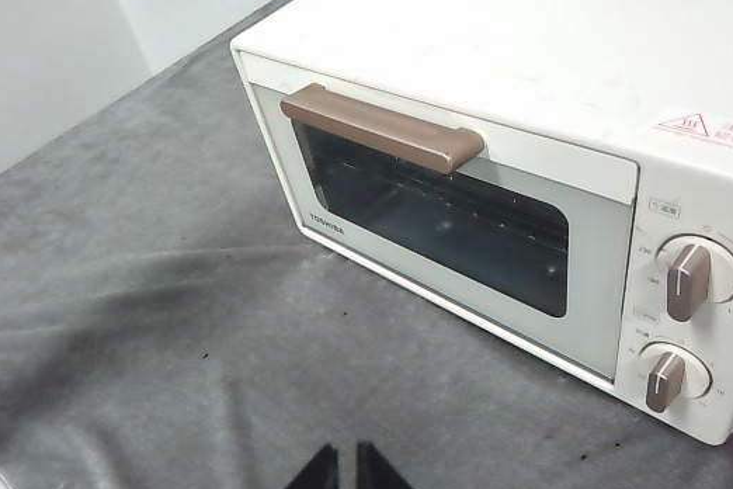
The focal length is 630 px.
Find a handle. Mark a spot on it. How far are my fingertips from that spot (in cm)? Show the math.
Where the fingertips would meet: at (348, 464), depth ~ 12.3 cm
Handle: at (434, 146), depth ~ 33.0 cm
Forward = object depth - fingertip depth = 33.0 - 12.3 = 20.7 cm
Right of the fingertips ~ 4.6 cm
Down from the fingertips ~ -11.6 cm
Straight-line distance = sqrt(forward**2 + right**2 + down**2) = sqrt(20.7**2 + 4.6**2 + (-11.6)**2) = 24.2 cm
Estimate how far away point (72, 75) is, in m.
1.526
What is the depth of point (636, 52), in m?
0.313
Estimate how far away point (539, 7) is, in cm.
36.7
